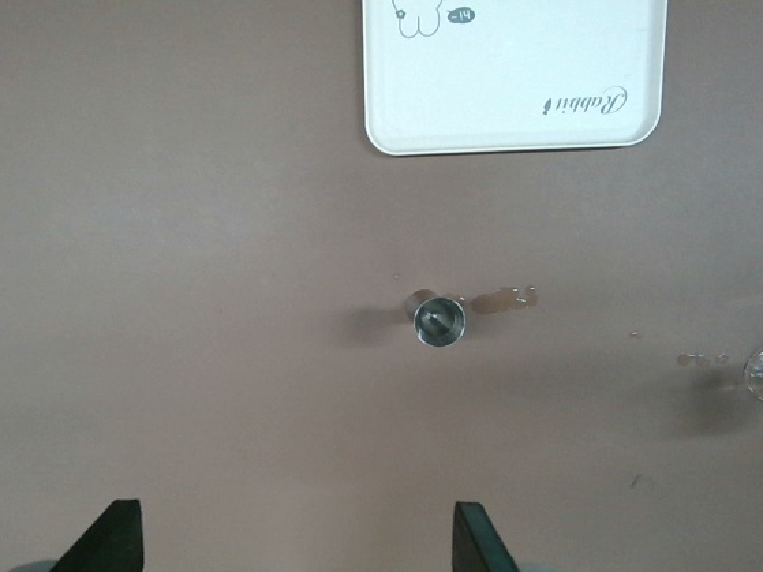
* **Camera frame vertical offset sign from the tool axis for the shiny metal jigger:** Up.
* **the shiny metal jigger approach depth from fingertips:** 34.2 centimetres.
* **the shiny metal jigger side relative to gripper (left/right):** Right.
